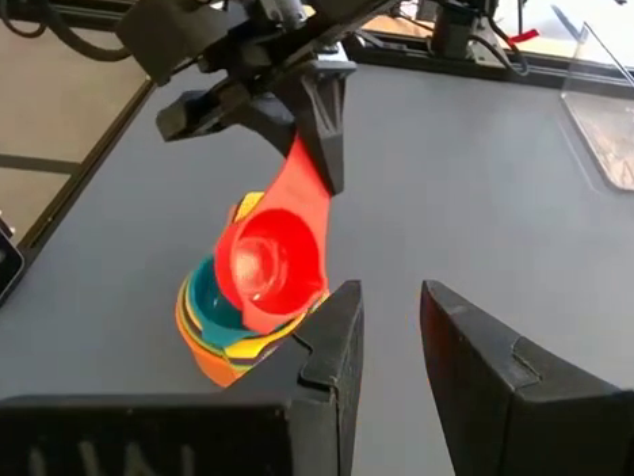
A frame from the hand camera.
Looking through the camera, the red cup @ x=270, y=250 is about 10.8 inches away.
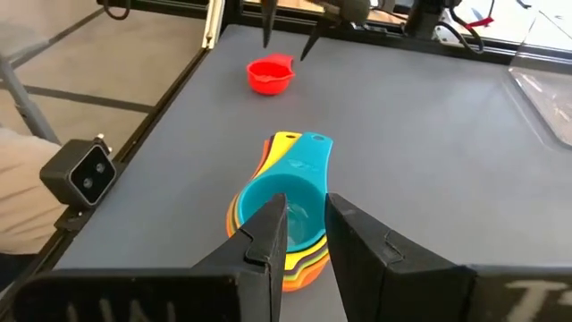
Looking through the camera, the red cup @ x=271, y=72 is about 16.7 inches away.
